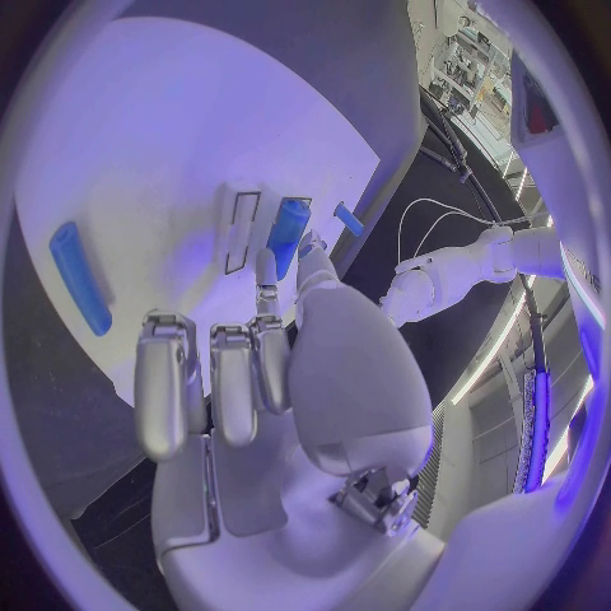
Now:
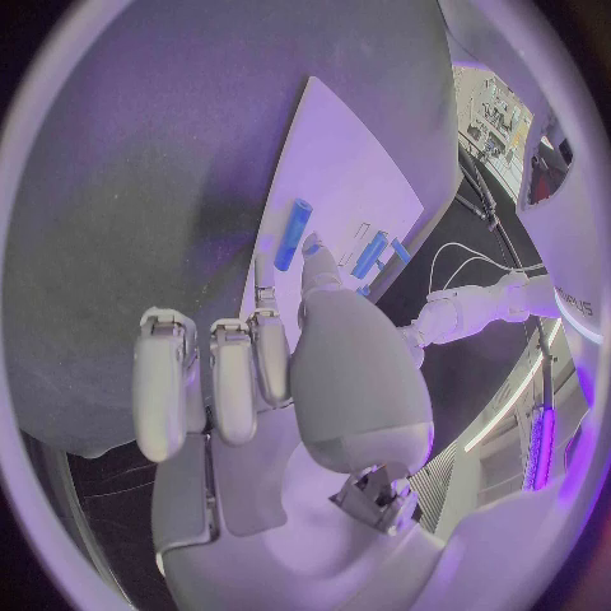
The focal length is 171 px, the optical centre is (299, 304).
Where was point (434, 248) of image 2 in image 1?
[401, 208]
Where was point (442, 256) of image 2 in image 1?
[410, 216]
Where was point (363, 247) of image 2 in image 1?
[268, 232]
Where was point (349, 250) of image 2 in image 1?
[239, 244]
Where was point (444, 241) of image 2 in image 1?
[412, 198]
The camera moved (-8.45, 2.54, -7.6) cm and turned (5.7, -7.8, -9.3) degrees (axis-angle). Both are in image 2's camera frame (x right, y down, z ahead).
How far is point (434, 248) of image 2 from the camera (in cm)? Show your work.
In image 1: (401, 208)
Lens distortion: too large to triangulate
Estimated depth ~ 61.7 cm
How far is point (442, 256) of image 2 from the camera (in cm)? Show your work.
In image 1: (410, 216)
Lens distortion: too large to triangulate
Estimated depth ~ 59.8 cm
